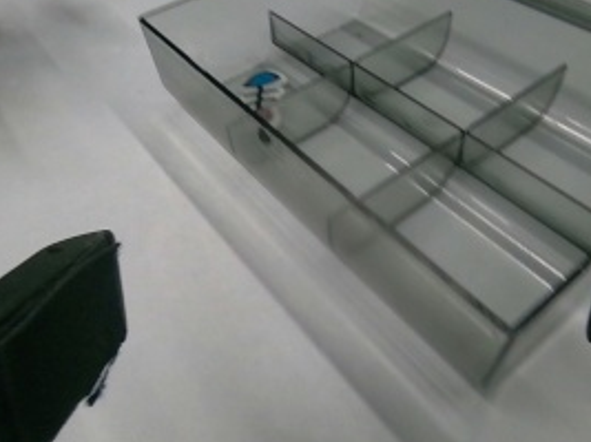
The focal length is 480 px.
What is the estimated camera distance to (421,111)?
18.2cm

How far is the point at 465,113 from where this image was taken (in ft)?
0.686

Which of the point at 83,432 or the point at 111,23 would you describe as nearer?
the point at 83,432

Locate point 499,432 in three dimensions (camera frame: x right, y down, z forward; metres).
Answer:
(0.055, 0.057, 0.125)

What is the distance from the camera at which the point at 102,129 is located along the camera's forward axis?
0.743 feet

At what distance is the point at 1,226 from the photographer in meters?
0.194

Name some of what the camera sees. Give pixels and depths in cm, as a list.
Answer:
- box (465,155): 17.0 cm

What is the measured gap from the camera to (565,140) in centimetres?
19.2

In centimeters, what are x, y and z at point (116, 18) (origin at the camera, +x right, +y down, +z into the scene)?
(-10.6, -12.1, 29.3)

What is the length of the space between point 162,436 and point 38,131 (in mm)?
162

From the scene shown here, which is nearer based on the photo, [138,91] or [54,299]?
[54,299]

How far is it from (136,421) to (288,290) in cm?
6.0

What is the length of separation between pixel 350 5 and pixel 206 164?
0.412 feet

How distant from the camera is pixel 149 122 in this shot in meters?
0.225

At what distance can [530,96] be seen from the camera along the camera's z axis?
0.588ft

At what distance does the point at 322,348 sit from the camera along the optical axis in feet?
0.479

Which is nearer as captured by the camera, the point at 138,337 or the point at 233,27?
the point at 138,337

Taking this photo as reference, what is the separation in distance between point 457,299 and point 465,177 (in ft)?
0.299
